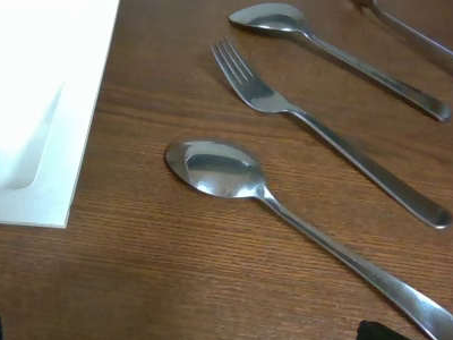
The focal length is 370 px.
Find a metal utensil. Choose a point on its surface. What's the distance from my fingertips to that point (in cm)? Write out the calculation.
Where the fingertips would meet: at (174, 337), depth: about 9.5 cm
Metal utensil: at (261, 96), depth: about 26.9 cm
Forward = object depth - fingertip depth = 26.9 - 9.5 = 17.4 cm
Right of the fingertips: about 6.3 cm
Down from the fingertips: about -11.2 cm
Total distance = sqrt(forward^2 + right^2 + down^2) = sqrt(17.4^2 + 6.3^2 + (-11.2)^2) = 21.6 cm
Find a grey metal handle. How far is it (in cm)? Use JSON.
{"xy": [442, 326], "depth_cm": 19.3}
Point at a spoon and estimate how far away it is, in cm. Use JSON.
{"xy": [213, 164], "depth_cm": 23.1}
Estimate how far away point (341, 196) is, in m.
0.232
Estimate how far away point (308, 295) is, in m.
0.198
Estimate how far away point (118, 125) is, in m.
0.247
